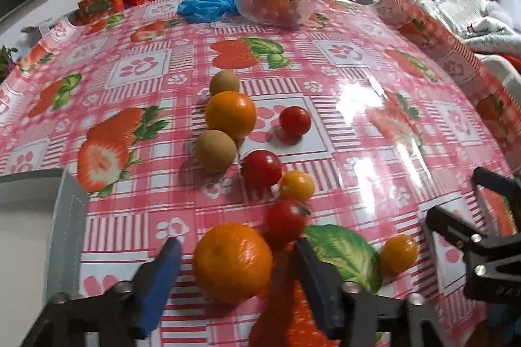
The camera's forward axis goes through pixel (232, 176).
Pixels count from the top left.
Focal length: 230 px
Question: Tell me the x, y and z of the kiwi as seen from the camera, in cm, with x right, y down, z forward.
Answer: (-1.2, -1.8, 13.8)

